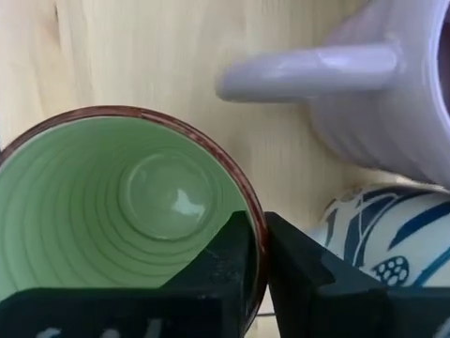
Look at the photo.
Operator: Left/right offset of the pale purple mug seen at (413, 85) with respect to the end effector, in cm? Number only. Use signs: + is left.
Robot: -3.6
